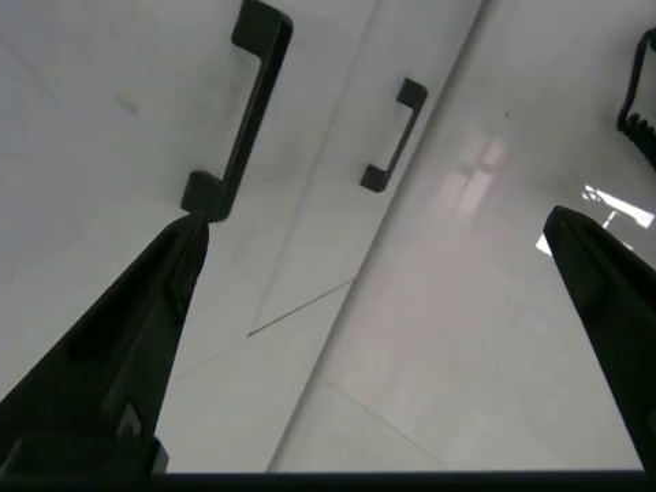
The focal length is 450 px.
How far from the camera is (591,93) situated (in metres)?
0.510

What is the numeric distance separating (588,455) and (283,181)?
1.798 ft

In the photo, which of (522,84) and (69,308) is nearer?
(69,308)

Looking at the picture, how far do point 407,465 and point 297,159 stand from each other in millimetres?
580

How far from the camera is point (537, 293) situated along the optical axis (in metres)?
0.564

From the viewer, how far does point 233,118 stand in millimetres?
231

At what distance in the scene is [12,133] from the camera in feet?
0.519

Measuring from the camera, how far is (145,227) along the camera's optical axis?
222 mm

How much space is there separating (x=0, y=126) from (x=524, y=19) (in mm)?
565

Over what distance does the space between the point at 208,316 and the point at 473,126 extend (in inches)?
17.16

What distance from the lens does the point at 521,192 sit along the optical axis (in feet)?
1.837

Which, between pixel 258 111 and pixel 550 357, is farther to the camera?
pixel 550 357

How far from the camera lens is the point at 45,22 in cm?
15.0

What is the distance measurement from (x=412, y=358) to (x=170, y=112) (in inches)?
21.58

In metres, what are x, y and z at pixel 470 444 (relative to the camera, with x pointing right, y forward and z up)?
(0.206, 0.633, -0.286)

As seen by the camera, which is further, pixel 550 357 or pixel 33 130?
pixel 550 357

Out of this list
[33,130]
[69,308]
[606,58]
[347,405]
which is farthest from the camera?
[347,405]

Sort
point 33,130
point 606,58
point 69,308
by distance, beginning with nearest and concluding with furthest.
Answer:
point 33,130 → point 69,308 → point 606,58

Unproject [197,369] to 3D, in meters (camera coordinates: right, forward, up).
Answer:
(-0.091, 0.321, -0.087)

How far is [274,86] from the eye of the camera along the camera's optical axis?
230 millimetres

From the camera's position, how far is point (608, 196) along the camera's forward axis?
0.512 metres

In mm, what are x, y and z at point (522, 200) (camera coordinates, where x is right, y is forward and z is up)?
(247, 560, 58)

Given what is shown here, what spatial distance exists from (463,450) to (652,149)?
462 mm
